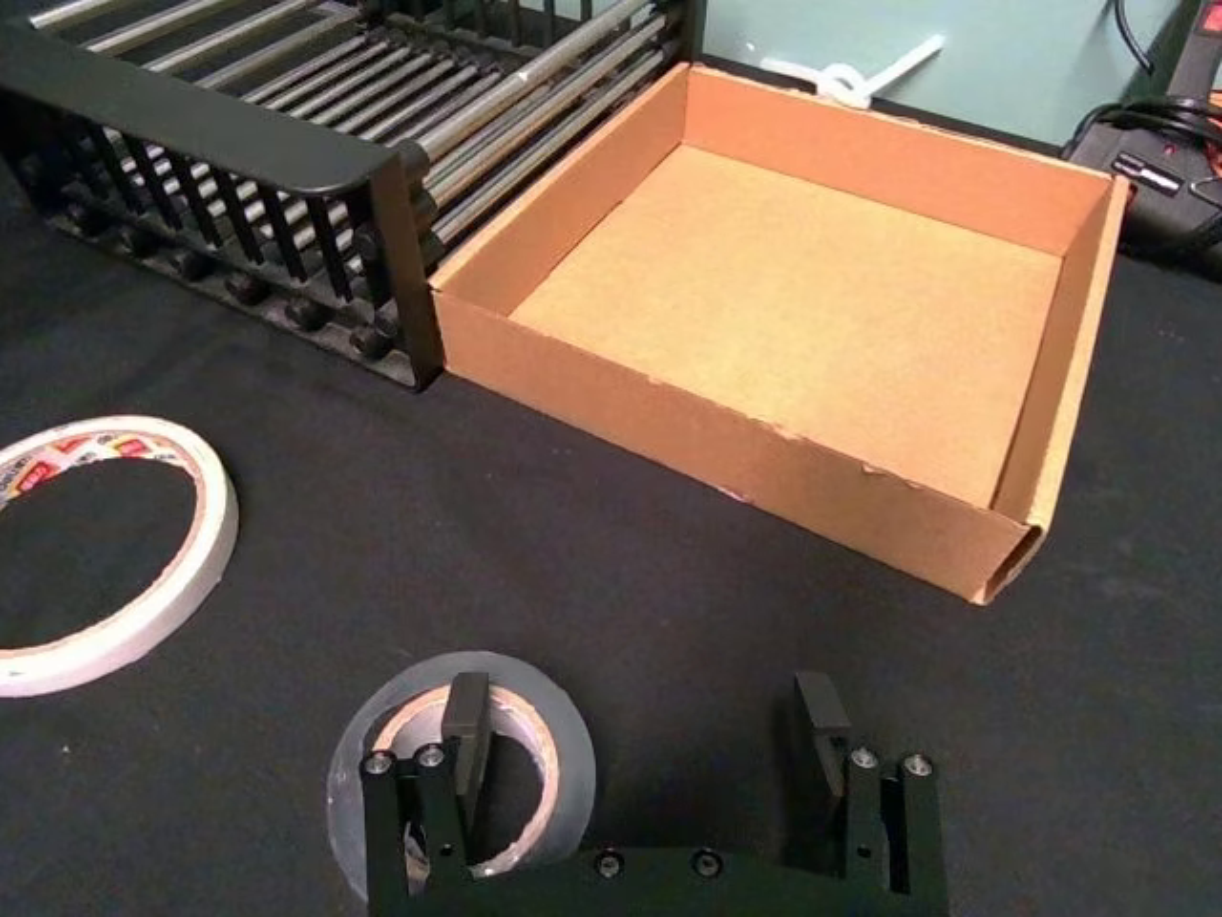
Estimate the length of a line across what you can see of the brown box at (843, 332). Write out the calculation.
Physical size ≈ 20.2 cm
Edge pixels: (483, 229), (1080, 400)
Apparent size = √((1080 - 483)² + (400 - 229)²) = 621 px
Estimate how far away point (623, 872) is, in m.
0.118
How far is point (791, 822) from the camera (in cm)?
18.1
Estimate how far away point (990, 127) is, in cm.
40.4
